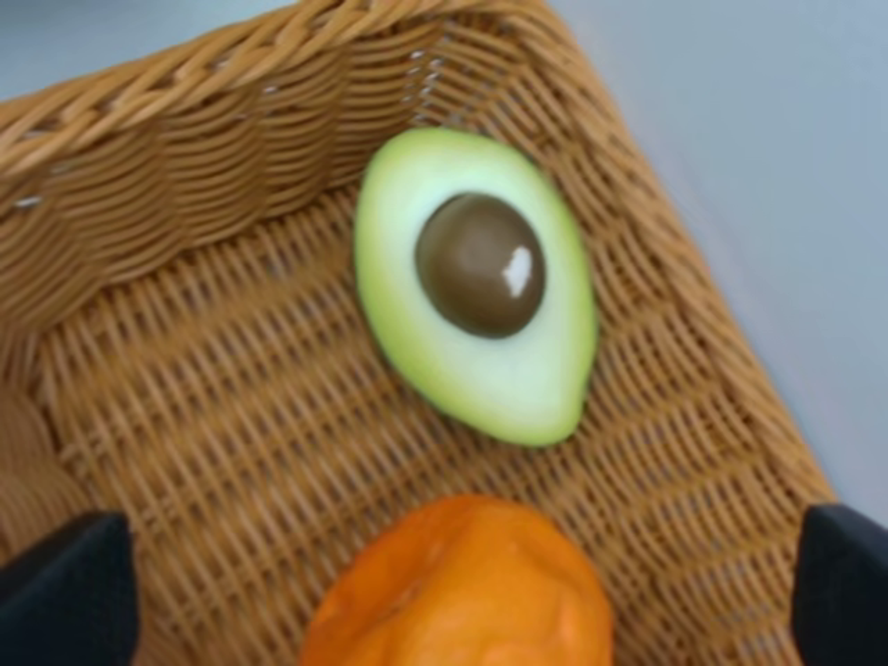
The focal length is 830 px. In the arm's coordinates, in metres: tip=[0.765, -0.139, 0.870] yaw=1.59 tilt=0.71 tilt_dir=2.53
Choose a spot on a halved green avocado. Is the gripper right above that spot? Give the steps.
Halved green avocado: pixel (479, 285)
Spot straight below the gripper: (265, 521)
Error right in the image ≈ 0.036 m
Error up in the image ≈ 0.056 m
Image right, in the arm's axes = (cos(yaw), sin(yaw)) = (cos(1.59), sin(1.59)) = (-0.019, 1.000)
Image up, in the arm's axes = (-sin(yaw), cos(yaw)) = (-1.000, -0.019)
Move = error right × image right + error up × image up = 0.036 × (-0.019, 1.000) + 0.056 × (-1.000, -0.019) = (-0.057, 0.035) m
Goal = tip + move = (0.765, -0.139) + (-0.057, 0.035) = (0.708, -0.104) m
Distance to move = √((-0.057)² + 0.035²) = 0.067 m
Lined up (within 0.02 m)? 0.067 ≥ 0.02, so no
